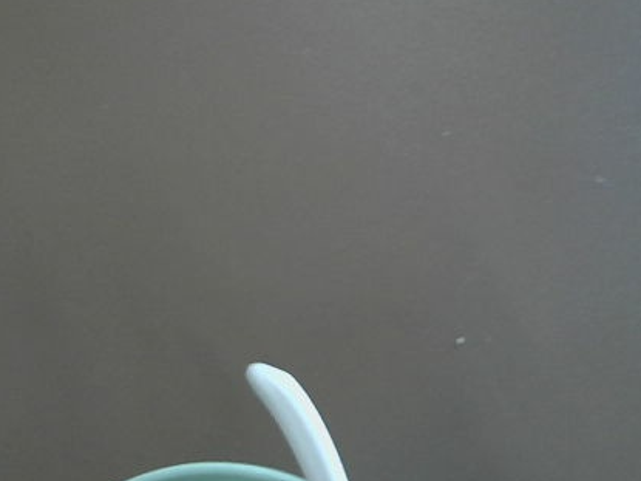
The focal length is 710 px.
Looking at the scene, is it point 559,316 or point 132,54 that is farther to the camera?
point 132,54

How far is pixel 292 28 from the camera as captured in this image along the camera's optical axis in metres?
0.29

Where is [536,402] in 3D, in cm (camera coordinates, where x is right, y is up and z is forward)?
(7.4, -5.6, 24.4)

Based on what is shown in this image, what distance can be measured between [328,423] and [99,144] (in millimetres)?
143

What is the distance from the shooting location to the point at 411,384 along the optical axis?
0.25 m

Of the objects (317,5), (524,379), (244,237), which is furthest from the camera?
(317,5)

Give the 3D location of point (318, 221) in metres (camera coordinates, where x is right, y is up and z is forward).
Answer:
(-0.001, 0.007, 0.265)

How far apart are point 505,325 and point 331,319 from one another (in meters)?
0.06

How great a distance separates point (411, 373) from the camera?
248 mm

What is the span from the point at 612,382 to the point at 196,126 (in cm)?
18.0

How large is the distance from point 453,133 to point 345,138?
0.04m

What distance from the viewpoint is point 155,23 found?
0.30m

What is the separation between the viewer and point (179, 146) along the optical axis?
0.28m

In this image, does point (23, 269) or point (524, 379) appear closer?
point (524, 379)

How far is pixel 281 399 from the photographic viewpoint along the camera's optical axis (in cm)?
19.0

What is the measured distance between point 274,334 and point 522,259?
0.09 metres

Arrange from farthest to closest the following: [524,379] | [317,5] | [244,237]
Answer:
[317,5]
[244,237]
[524,379]

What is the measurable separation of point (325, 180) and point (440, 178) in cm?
4.3

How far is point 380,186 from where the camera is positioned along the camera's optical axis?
266 mm

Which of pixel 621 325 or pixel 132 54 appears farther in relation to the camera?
pixel 132 54

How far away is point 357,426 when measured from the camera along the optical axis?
0.25m

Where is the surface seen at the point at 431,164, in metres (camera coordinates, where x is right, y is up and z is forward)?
(0.041, 0.028, 0.267)

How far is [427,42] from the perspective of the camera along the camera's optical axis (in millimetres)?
282
